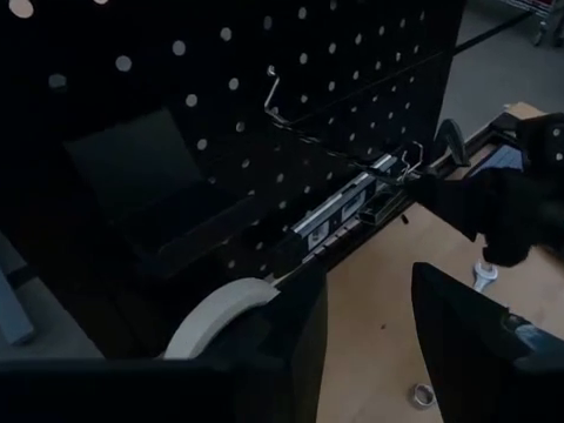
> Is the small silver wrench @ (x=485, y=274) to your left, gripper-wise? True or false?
False.
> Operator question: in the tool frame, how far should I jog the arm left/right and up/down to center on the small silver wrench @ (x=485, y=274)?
Right: 17.8 centimetres; down: 17.4 centimetres.
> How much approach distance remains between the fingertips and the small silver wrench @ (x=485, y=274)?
Approx. 32.2 centimetres.
